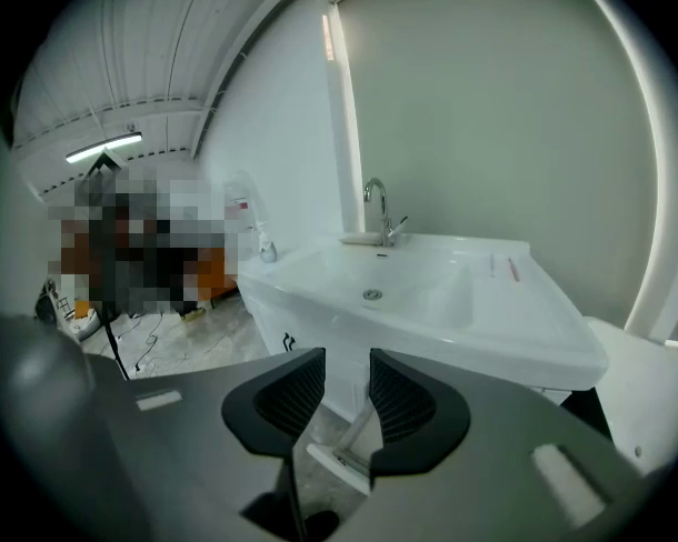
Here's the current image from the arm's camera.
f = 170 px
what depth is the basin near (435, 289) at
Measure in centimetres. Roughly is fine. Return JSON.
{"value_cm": 50}
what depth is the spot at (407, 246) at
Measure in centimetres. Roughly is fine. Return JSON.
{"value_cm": 61}
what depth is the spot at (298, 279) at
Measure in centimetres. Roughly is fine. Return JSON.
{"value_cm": 66}
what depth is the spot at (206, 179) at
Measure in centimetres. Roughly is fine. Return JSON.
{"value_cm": 241}
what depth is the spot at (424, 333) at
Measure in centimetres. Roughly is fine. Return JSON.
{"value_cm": 19}
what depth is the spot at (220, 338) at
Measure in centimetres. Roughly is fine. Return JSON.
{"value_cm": 129}
